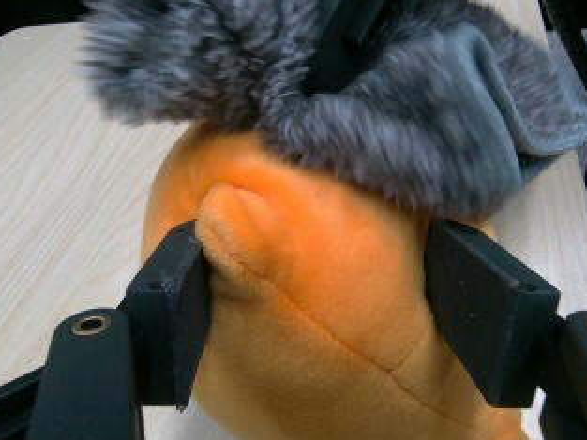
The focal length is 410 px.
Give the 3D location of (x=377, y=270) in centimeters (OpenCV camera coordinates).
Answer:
(2.1, 1.2, 10.0)

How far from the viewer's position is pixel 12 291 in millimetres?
229

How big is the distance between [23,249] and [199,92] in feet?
0.732

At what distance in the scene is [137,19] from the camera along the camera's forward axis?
0.085 m

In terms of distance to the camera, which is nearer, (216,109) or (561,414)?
(561,414)

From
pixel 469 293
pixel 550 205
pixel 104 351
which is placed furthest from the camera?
pixel 550 205

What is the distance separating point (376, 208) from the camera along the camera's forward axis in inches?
3.92

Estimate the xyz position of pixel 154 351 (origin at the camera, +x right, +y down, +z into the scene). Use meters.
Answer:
(-0.024, 0.022, 0.069)

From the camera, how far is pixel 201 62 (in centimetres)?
8.7

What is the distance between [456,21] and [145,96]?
7.7 centimetres

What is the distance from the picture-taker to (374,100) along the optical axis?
0.096 metres

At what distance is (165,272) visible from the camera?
7.2 centimetres

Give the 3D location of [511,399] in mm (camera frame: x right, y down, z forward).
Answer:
(39, 33, 74)

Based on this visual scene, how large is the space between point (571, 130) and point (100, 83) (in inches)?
4.59

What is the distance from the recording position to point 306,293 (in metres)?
0.096

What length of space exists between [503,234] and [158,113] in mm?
176

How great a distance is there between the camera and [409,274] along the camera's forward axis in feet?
0.292

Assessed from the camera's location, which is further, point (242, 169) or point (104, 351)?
point (242, 169)

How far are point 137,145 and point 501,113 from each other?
26.2 centimetres

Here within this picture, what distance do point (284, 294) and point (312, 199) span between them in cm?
2.3

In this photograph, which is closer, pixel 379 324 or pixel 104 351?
pixel 104 351

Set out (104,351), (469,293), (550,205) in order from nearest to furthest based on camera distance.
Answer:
(104,351), (469,293), (550,205)

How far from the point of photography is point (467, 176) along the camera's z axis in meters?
0.098
